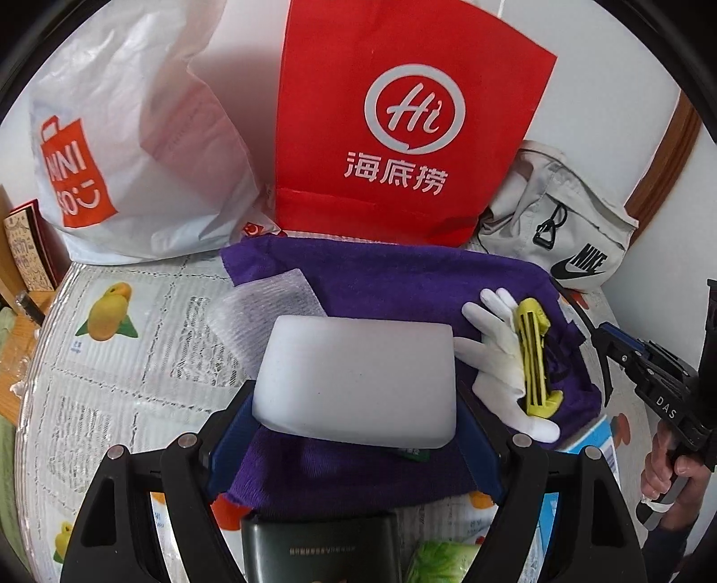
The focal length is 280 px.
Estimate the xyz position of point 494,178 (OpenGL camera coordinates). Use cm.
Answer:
(14.3, 13.6, -23.1)

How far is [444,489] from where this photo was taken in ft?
0.507

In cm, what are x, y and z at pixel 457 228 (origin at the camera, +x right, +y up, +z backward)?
(11.8, 9.4, -28.8)

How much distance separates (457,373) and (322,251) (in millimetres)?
159

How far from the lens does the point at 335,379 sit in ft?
0.330

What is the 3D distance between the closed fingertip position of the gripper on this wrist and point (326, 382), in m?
0.033

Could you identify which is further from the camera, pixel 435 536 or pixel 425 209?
pixel 425 209

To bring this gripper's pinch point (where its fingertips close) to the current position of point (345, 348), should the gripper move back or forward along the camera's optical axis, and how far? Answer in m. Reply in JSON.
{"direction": "back", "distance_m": 0.022}

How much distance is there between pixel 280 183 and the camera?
244 millimetres

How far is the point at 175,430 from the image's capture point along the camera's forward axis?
0.156m

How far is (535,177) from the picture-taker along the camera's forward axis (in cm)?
24.1

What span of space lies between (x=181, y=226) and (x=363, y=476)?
0.801 feet

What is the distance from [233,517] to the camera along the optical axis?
13.3 centimetres

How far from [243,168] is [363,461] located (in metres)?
0.266

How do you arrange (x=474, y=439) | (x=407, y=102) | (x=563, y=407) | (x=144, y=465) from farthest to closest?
(x=563, y=407), (x=407, y=102), (x=474, y=439), (x=144, y=465)

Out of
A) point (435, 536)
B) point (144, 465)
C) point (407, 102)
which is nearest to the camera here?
point (144, 465)

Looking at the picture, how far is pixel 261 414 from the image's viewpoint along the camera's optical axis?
0.096m

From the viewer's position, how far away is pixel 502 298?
0.827ft

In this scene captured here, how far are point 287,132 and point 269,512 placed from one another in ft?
0.890

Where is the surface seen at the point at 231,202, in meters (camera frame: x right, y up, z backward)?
(-0.115, 0.102, -0.225)

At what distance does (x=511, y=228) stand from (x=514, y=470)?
12.78 inches

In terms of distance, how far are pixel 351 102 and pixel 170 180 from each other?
0.151 metres

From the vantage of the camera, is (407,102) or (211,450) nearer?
(211,450)

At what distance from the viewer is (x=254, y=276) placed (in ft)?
0.660

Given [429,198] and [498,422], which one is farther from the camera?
[429,198]

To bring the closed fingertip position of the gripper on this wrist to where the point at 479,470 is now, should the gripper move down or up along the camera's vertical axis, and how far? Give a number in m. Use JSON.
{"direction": "down", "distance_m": 0.018}

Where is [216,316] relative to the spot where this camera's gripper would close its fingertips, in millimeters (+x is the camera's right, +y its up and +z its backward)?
(-83, 32, -23)
